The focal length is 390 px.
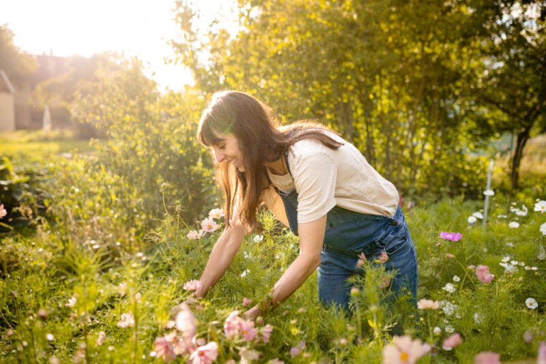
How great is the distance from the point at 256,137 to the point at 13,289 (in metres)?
1.45

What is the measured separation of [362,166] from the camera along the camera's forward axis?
1.75 meters

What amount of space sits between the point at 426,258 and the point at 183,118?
268 centimetres

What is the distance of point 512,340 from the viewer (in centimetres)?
140

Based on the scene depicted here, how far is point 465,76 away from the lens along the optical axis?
518 cm

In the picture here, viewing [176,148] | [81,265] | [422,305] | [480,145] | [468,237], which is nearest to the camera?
[81,265]

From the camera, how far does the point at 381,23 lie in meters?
4.51

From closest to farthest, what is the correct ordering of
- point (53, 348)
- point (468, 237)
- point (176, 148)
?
point (53, 348) → point (468, 237) → point (176, 148)

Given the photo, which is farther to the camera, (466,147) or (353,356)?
(466,147)

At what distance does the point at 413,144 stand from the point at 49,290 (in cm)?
476

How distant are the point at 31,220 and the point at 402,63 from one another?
4.40 metres

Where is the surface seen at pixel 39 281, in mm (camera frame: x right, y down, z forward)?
(-1311, 563, 2197)

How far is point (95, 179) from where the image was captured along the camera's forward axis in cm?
396

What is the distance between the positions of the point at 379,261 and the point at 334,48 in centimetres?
331

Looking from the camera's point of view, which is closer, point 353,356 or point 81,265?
point 81,265

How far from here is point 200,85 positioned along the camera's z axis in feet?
13.1

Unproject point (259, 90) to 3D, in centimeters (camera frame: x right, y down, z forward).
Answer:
(-13, -92, 391)

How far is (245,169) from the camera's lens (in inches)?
67.4

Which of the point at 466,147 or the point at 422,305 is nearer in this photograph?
the point at 422,305

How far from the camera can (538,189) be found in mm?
4934

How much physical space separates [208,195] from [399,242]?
214cm

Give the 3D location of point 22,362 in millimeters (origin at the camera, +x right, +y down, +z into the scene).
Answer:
(-830, 597, 1292)

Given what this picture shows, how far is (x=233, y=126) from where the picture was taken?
1.64m
